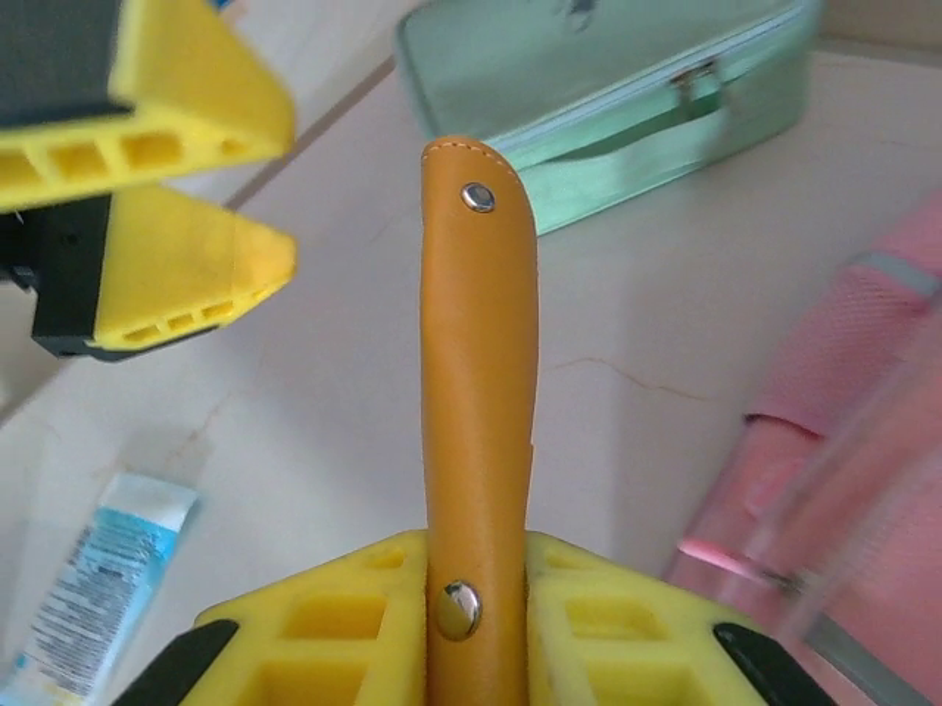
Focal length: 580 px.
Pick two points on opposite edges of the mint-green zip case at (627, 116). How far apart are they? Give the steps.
Actual size ≈ 25.2 cm
Opposite edges: (420, 116), (799, 116)
Size in the image = 799 − 420 = 379 px
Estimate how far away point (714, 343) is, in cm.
32.4
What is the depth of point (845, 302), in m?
0.26
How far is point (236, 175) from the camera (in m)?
0.59
